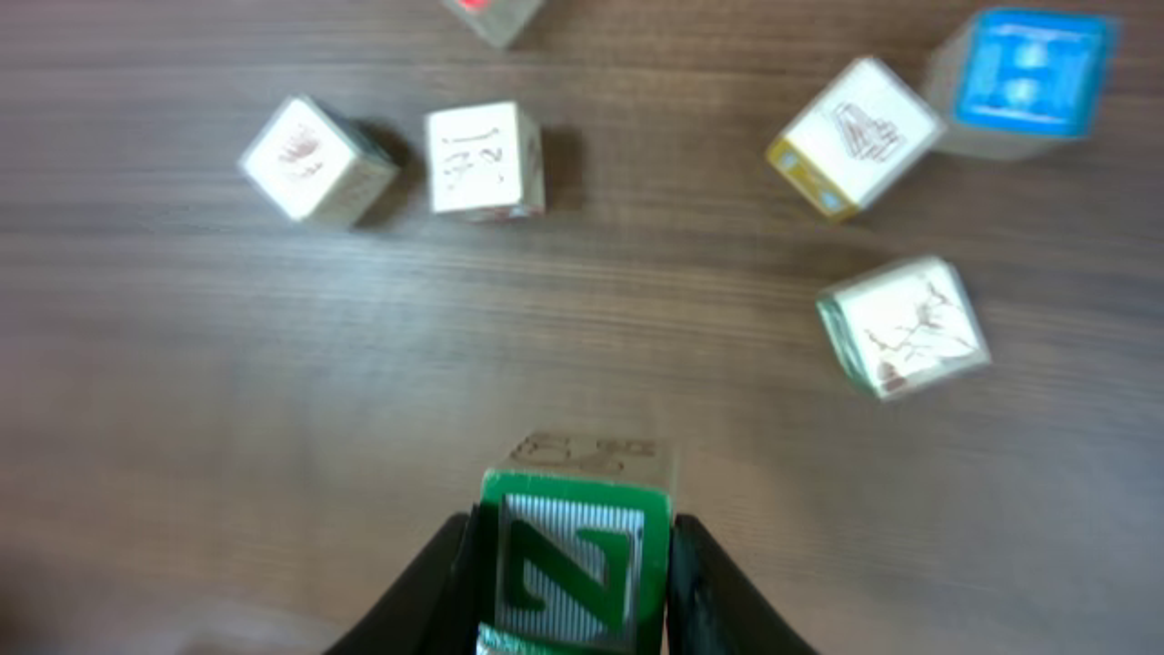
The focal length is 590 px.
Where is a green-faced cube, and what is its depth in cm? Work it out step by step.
Location: (895, 315)
Edges: (880, 270), (924, 384)
Apparent span = sqrt((924 - 880)**2 + (384 - 270)**2) = 122 px
Physical span ~ 3.4 cm
Distance from the camera = focal length * physical span / apparent span = 590 * 3.4 / 122 = 16.4 cm
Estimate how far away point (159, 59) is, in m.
0.231
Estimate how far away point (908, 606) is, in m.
0.198
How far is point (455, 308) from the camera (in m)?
0.217
